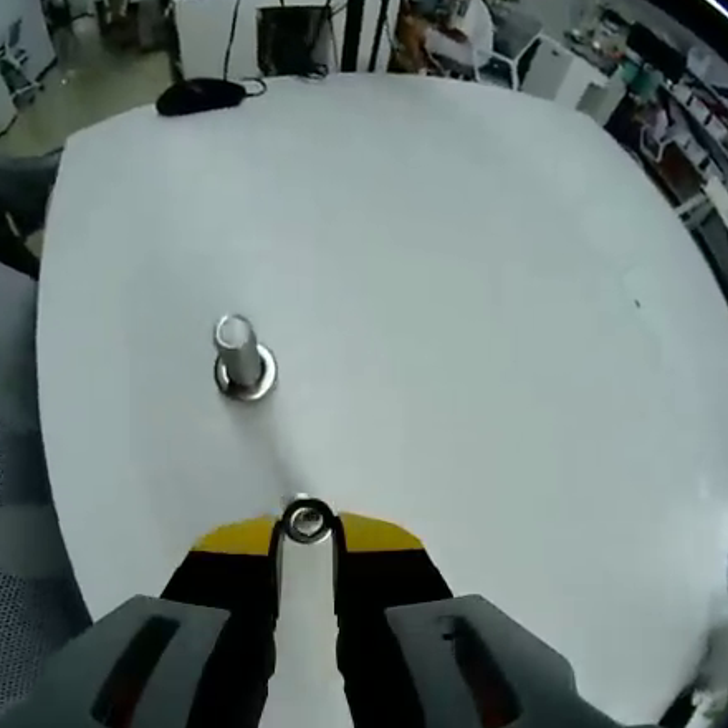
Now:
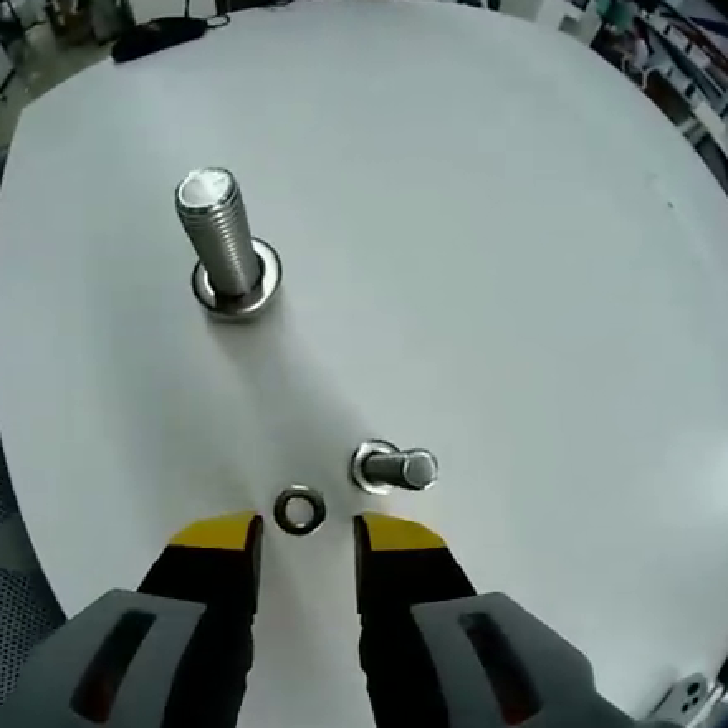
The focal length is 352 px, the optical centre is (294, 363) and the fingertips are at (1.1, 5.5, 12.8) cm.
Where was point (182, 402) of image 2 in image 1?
[197, 454]
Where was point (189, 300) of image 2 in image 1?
[209, 381]
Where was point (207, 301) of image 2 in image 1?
[222, 385]
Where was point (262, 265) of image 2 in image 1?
[264, 367]
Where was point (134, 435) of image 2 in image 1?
[159, 473]
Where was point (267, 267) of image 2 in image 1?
[267, 367]
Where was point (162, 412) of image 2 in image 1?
[182, 459]
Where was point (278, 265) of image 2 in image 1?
[276, 367]
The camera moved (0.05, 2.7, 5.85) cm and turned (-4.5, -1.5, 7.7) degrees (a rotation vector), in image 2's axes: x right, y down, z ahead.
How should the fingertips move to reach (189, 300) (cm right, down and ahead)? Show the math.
In image 1: (209, 381)
Lens distortion: small
Corrected for the turn = (209, 381) rotated by (4.5, 1.5, -7.7) degrees = (220, 364)
Parallax in y = 364 - 300 = 64 px
Pixels from centre = 364 - 363 = 1 px
Depth = (focal length * move down - pixels from centre * move ahead) / parallax = (352 * 2.7 - 1 * 5.85) / 64 = (950.4 - 5.85) / 64 = 944.55 / 64 = 14.8 cm
Right of the camera: about -4.6 cm
Down from the camera: about -2.8 cm
From the fingertips = (right, down, depth) - fingertips = (-4.6, -2.8, 14.8) - (1.1, 5.5, 12.8) = (-5.7, -8.3, 2.0) cm
Would the fingertips close on that exact spot? no
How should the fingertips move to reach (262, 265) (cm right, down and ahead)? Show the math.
In image 1: (264, 367)
Lens distortion: small
Corrected for the turn = (264, 367) rotated by (4.5, 1.5, -7.7) degrees = (272, 343)
Parallax in y = 343 - 265 = 78 px
Pixels from centre = 343 - 363 = -20 px
Depth = (focal length * move down - pixels from centre * move ahead) / parallax = (352 * 2.7 - (-20) * 5.85) / 78 = (950.4 - (-117)) / 78 = 1067.4 / 78 = 13.7 cm
Right of the camera = (x - centre x) * depth / focal length = (262 - 294) * 13.7 / 352 = -1.2 cm
Down from the camera = (y - centre y) * depth / focal length = (265 - 363) * 13.7 / 352 = -3.8 cm
From the fingertips = (right, down, depth) - fingertips = (-1.2, -3.8, 13.7) - (1.1, 5.5, 12.8) = (-2.3, -9.3, 0.9) cm
Would the fingertips close on that exact spot? no
